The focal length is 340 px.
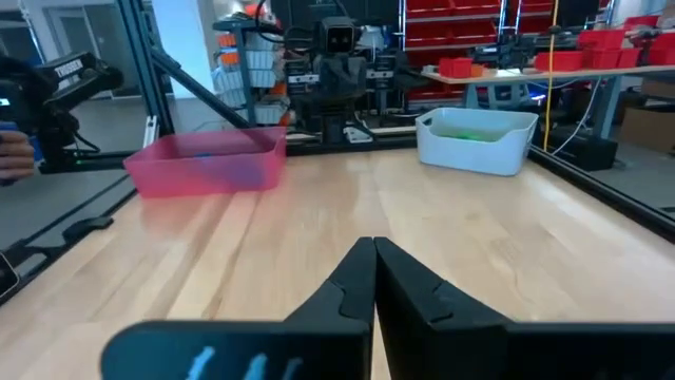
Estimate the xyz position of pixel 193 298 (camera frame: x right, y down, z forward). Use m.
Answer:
(-0.144, 0.106, 0.336)

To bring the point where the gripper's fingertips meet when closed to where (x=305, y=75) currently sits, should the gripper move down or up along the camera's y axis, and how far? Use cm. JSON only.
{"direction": "up", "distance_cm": 21.2}

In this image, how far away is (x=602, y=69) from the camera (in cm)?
233.3

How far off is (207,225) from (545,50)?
3076 mm

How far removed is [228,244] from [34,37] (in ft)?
16.555

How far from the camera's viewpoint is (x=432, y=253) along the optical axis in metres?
0.381

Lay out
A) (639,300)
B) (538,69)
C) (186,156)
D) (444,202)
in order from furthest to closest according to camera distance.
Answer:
(538,69), (186,156), (444,202), (639,300)

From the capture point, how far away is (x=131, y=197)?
1.907 feet

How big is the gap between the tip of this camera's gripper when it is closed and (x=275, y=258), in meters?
0.299

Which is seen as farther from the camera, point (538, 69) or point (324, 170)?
point (538, 69)

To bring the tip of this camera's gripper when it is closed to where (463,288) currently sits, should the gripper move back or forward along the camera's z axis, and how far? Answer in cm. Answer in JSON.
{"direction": "forward", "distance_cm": 21.7}

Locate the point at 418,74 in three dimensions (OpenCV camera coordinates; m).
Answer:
(0.801, -1.184, 3.452)

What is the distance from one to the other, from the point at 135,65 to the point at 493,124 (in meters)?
0.685

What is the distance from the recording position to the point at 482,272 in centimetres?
34.5

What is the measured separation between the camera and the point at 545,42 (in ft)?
8.749

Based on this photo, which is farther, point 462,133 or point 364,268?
point 462,133

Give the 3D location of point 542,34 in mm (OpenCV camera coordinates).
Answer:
(1650, -1272, 2739)

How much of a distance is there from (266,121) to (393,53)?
177.0cm

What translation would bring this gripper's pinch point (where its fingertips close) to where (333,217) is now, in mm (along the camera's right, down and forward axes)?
(-18, 18, 364)

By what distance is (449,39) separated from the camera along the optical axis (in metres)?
3.690

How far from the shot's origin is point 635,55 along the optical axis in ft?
7.584

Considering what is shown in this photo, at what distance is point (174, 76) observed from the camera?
2.152 feet

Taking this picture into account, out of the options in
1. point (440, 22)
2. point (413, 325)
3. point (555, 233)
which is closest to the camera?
point (413, 325)

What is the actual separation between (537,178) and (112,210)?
684 millimetres

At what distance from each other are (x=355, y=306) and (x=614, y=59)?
10.104 ft

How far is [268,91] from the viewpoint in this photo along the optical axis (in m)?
2.906

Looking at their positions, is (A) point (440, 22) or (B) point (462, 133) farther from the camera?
(A) point (440, 22)
